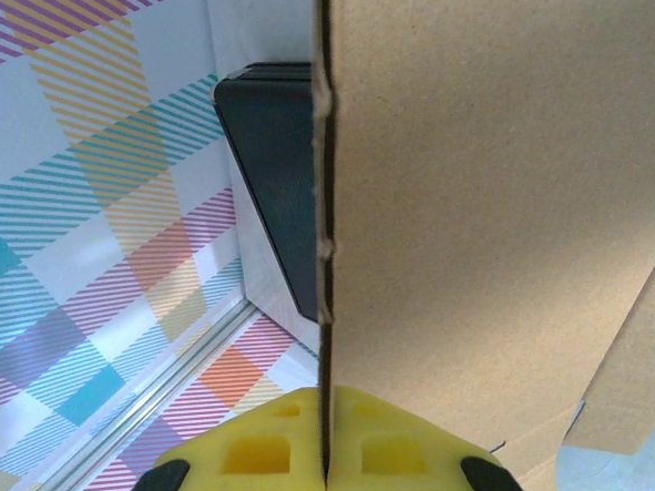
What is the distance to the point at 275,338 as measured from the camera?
857 mm

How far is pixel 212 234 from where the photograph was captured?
0.64m

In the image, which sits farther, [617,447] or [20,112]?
[20,112]

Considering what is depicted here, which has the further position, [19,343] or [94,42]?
[19,343]

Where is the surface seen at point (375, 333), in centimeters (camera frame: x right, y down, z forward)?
(1.1, 2.1, 10.3)

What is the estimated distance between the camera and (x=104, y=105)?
14.99 inches

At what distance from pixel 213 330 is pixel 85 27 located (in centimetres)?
59.7

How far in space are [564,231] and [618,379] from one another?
12.1cm

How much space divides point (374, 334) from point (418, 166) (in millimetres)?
42

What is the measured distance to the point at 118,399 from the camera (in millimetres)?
692

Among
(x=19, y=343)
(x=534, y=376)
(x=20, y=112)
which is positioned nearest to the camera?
(x=534, y=376)

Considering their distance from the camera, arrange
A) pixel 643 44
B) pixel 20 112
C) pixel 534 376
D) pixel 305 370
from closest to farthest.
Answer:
pixel 643 44
pixel 534 376
pixel 20 112
pixel 305 370

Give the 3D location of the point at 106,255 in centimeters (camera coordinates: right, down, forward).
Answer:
(-25.3, 1.1, 49.0)

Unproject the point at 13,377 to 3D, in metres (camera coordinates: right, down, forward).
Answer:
(-0.355, 0.150, 0.479)

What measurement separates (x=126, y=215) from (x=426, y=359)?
0.44 metres

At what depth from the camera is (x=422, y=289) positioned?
103mm

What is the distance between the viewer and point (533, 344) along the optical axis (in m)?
0.15

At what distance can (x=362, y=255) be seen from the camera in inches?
3.44

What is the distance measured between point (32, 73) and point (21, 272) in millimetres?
194

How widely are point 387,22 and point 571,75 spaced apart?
0.152 feet

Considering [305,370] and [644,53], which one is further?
[305,370]

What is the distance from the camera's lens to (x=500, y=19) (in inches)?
2.89

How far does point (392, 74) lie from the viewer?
2.76 inches
